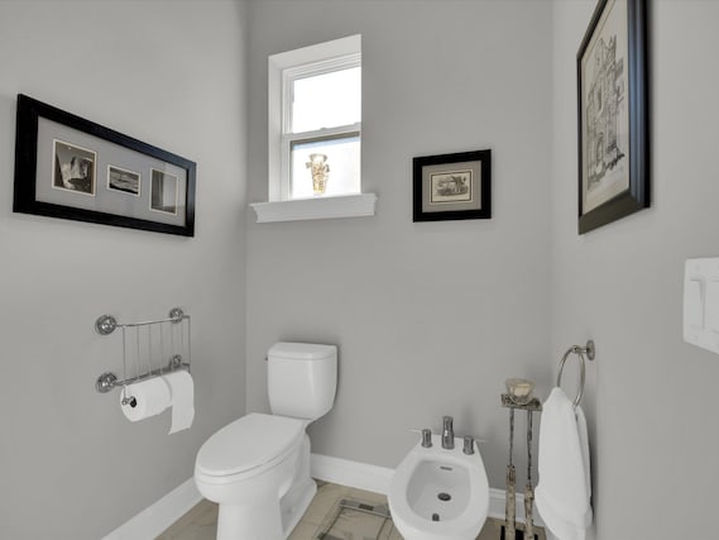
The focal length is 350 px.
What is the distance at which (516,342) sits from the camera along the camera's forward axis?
1.65 metres

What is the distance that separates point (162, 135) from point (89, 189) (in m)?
0.45

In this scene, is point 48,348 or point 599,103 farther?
point 48,348

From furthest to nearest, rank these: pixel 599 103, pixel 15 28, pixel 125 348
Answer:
pixel 125 348, pixel 15 28, pixel 599 103

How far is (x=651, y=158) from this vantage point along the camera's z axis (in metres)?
0.62

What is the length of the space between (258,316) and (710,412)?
6.84 feet

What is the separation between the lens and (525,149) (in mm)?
1639

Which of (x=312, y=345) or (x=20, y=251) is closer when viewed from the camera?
(x=20, y=251)

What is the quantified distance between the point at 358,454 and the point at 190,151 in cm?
185

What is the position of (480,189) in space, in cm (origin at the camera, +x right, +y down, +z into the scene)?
(60, -39, 171)

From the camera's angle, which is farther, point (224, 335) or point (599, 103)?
point (224, 335)

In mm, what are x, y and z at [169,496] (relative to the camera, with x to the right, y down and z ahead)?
(-901, 1081, 1732)

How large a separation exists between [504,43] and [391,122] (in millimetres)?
646

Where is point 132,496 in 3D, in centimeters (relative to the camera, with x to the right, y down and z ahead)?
(-98, 98, 158)

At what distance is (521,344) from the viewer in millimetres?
1640

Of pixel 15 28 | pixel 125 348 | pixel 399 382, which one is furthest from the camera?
pixel 399 382

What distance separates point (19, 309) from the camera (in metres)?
1.22

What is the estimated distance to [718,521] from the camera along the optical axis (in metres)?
0.40

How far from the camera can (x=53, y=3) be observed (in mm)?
1297

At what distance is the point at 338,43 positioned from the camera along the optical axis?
6.78 feet

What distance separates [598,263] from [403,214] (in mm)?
1059

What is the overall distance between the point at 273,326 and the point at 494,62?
1.86m

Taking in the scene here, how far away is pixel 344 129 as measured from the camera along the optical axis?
2.12 metres
